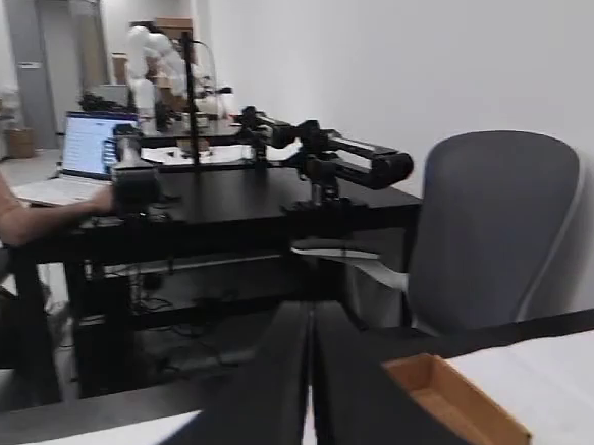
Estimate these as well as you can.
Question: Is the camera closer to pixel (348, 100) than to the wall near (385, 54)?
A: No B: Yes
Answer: A

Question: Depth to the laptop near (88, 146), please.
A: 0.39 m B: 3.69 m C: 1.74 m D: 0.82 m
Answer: C

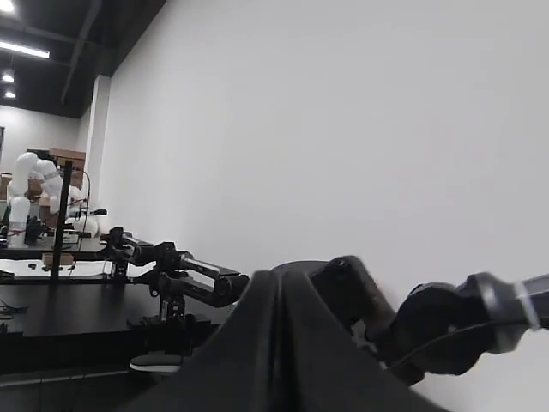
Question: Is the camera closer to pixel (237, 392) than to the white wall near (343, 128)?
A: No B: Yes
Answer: B

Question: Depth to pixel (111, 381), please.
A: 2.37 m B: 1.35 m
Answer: A

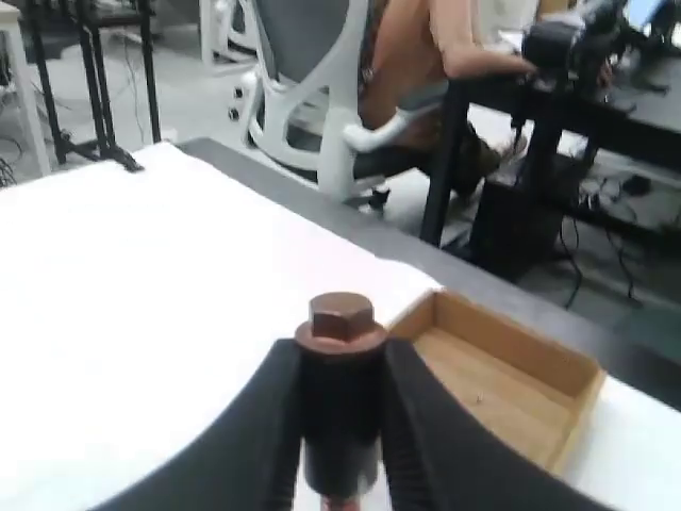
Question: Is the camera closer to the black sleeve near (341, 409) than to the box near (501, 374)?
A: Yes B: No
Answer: A

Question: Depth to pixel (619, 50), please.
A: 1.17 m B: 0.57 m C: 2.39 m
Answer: A

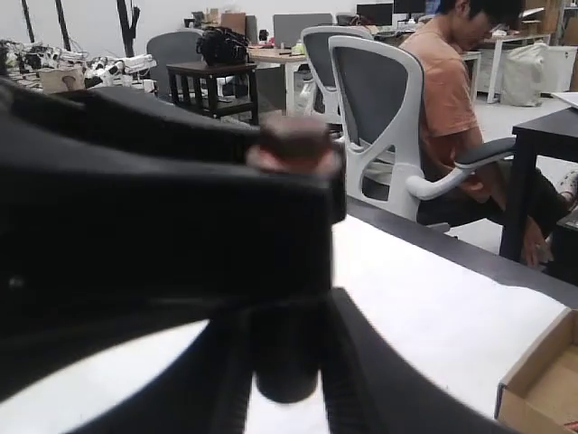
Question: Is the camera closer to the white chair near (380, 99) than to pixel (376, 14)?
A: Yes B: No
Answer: A

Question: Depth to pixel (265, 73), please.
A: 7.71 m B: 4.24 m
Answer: B

